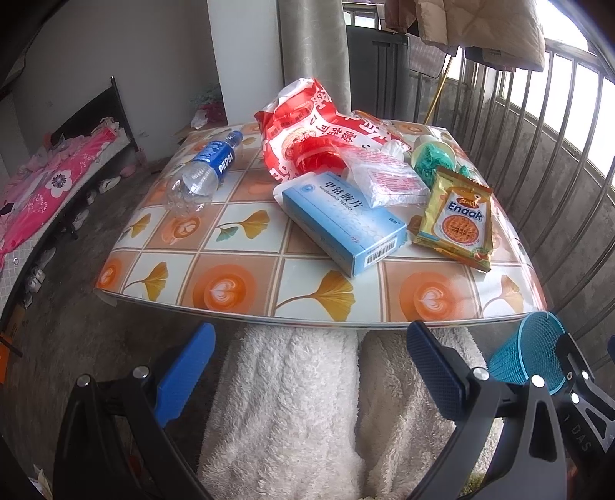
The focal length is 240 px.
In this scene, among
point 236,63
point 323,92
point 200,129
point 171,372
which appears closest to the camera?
point 171,372

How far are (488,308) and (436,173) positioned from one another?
0.545ft

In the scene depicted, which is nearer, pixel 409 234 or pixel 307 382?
pixel 307 382

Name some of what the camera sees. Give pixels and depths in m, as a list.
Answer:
- red bag [307, 127]: 0.338 m
- tiled table [238, 264]: 0.236 m
- Enaak packet [457, 222]: 0.221 m
- Pepsi bottle [207, 169]: 0.283 m
- blue medicine box [342, 222]: 0.219 m

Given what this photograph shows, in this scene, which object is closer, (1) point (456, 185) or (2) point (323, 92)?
(1) point (456, 185)

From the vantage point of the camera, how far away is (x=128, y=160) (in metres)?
1.53

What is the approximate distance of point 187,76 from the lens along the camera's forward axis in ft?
3.54

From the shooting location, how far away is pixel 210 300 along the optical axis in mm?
209

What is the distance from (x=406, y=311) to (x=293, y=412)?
12.9 centimetres

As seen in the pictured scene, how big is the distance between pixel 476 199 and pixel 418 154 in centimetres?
11.4

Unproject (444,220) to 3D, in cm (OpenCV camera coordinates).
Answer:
(15.2, -4.2, 22.9)

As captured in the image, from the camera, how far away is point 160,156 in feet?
5.23

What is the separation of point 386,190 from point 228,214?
19.6 centimetres

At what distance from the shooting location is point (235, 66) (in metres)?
0.69

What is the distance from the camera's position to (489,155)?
95.2 cm

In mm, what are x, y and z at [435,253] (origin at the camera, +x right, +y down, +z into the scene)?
(137, -5, 227)

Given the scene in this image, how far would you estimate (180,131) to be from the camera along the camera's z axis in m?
1.07

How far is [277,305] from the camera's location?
0.666ft
